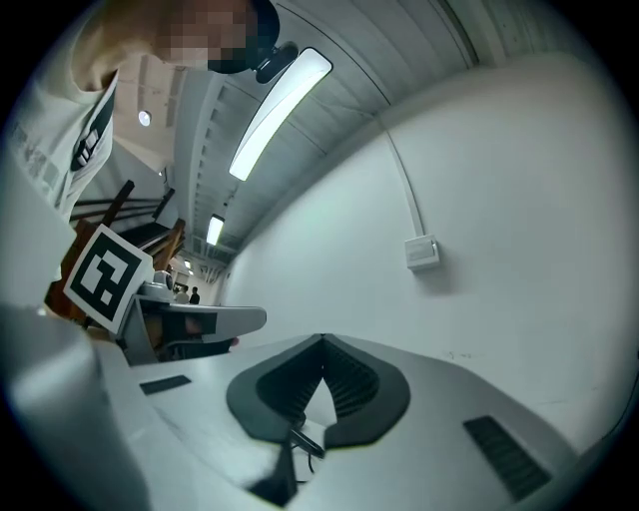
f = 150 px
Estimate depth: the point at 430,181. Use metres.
I'd estimate 0.421 metres.
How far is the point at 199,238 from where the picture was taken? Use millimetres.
Depth: 2831 millimetres.
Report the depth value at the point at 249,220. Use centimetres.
Maybe 235.3 centimetres.
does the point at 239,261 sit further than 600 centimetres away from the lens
no
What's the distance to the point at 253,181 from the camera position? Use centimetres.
That's 162.5 centimetres.
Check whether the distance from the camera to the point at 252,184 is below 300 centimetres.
yes
